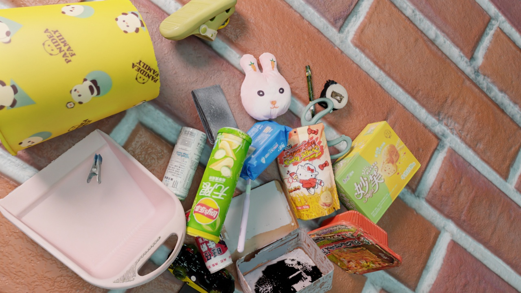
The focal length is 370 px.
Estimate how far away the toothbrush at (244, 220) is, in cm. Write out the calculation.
Opposite edges: (250, 179), (240, 253)
Actual size parallel to the image plane: about 15.6 cm
Size in the image = sqrt((250 - 240)^2 + (253 - 179)^2) = 75 px
Distance from the camera = focal length * actual size / size in the image = 370 * 15.6 / 75 = 77.0 cm
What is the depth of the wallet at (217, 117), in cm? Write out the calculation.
Opposite edges: (192, 90), (214, 143)
Actual size parallel to the image plane: about 12.2 cm
Size in the image = sqrt((214 - 192)^2 + (143 - 90)^2) = 57 px
Distance from the camera = focal length * actual size / size in the image = 370 * 12.2 / 57 = 79.2 cm
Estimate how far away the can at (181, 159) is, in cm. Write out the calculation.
Opposite edges: (195, 128), (173, 192)
Actual size parallel to the image plane: about 13.9 cm
Size in the image = sqrt((195 - 173)^2 + (192 - 128)^2) = 68 px
Distance from the camera = focal length * actual size / size in the image = 370 * 13.9 / 68 = 75.6 cm
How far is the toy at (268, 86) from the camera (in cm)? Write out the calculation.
Opposite edges: (266, 52), (266, 120)
Actual size parallel to the image plane: about 15.4 cm
Size in the image = 120 - 52 = 68 px
Distance from the camera = focal length * actual size / size in the image = 370 * 15.4 / 68 = 83.8 cm
